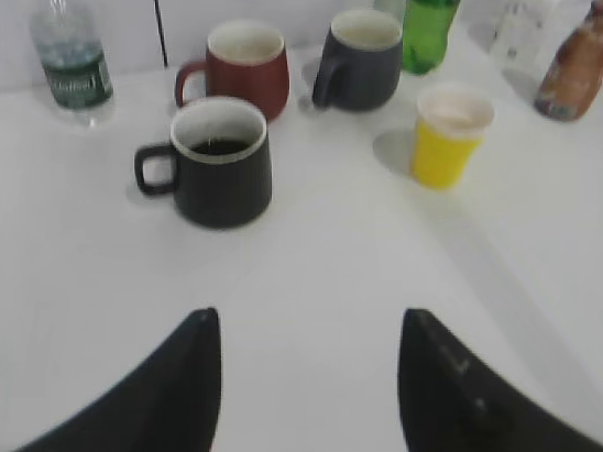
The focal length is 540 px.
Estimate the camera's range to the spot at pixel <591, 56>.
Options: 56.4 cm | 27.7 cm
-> 56.4 cm
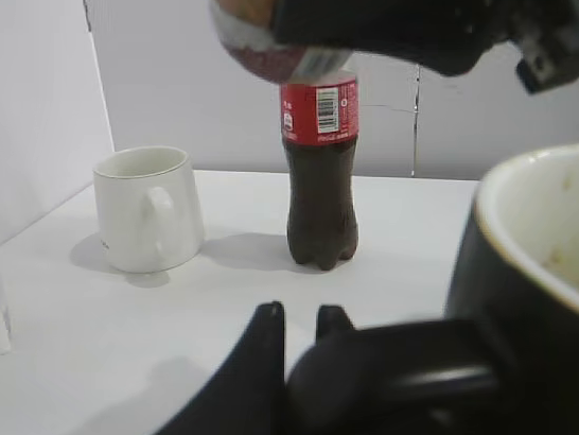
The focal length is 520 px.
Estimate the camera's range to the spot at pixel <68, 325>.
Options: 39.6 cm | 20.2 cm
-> 39.6 cm
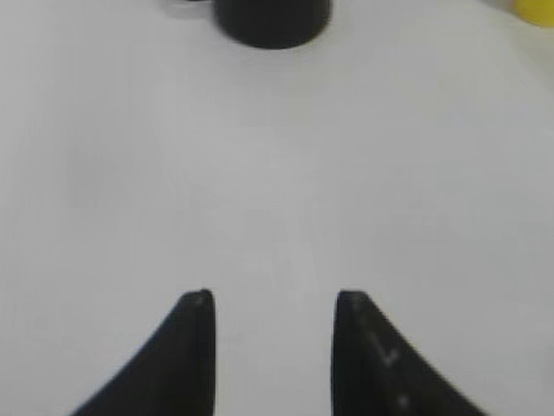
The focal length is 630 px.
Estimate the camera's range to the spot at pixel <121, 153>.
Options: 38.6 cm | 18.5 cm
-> 38.6 cm
